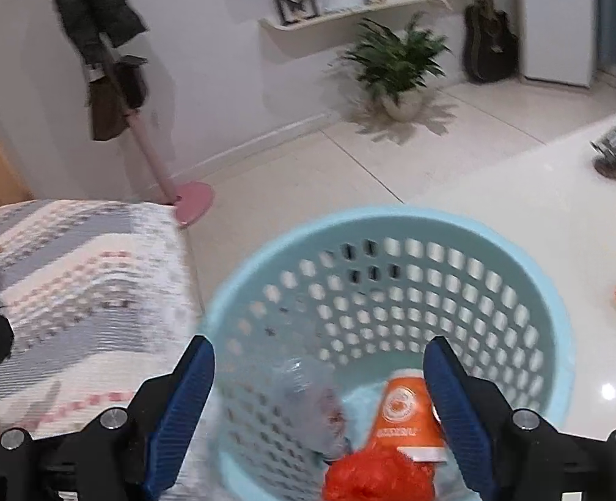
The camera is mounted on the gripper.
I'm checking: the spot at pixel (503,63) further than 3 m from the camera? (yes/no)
no

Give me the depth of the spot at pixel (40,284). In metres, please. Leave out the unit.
0.26

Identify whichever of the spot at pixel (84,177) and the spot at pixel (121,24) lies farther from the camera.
spot at pixel (84,177)

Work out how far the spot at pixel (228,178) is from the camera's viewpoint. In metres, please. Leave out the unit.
1.78

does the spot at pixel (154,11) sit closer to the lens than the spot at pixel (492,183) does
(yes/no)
no

